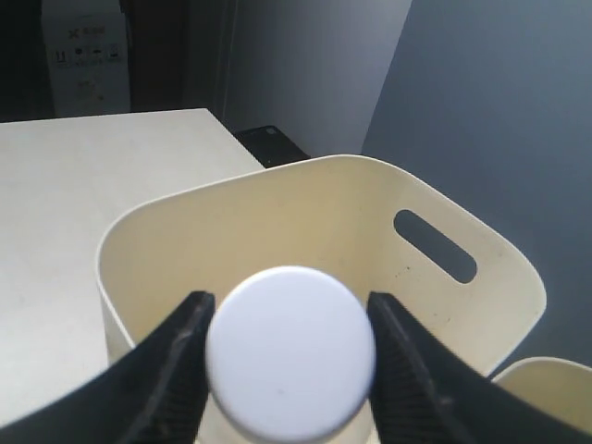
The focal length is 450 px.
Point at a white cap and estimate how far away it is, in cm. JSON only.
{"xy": [289, 351], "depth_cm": 9.2}
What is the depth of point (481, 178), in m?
0.648
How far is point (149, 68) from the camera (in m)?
1.542
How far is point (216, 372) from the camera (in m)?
0.078
